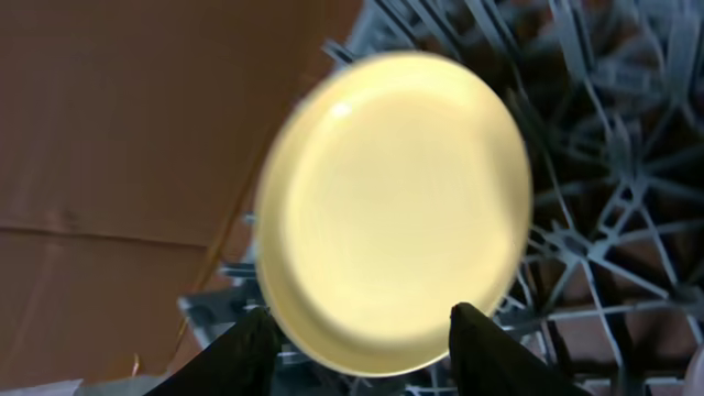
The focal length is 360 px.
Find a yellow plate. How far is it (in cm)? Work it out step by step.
Position in the image: (394, 194)
Edge pixels: (393, 54), (393, 373)
Size in pixels = 373 − 54 = 319 px
Physical size ≈ 19.2 cm
Depth = focal length × physical size ÷ size in pixels = 360 × 19.2 ÷ 319 = 21.7 cm
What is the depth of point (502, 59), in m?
0.275
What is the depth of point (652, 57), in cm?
21.7
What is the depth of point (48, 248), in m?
0.363
